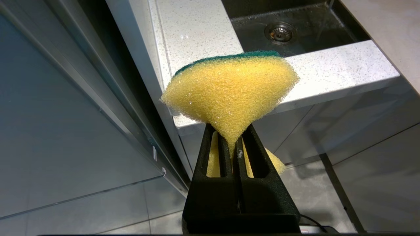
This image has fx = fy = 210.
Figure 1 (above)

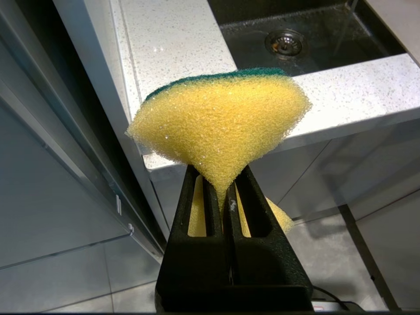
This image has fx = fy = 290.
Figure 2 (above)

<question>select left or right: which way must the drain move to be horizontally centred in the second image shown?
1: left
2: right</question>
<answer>1: left</answer>
